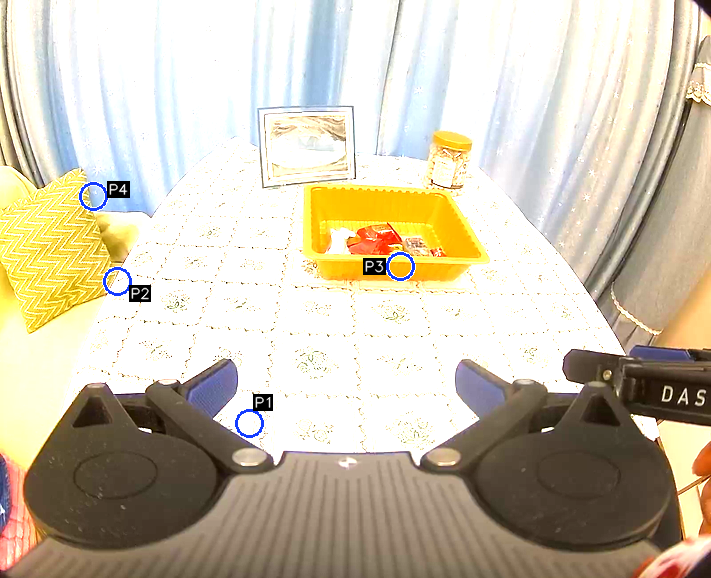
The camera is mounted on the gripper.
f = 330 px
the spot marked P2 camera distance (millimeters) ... 436
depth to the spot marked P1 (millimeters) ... 304
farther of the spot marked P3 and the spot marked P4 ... spot marked P4
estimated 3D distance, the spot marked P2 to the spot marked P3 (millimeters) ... 440
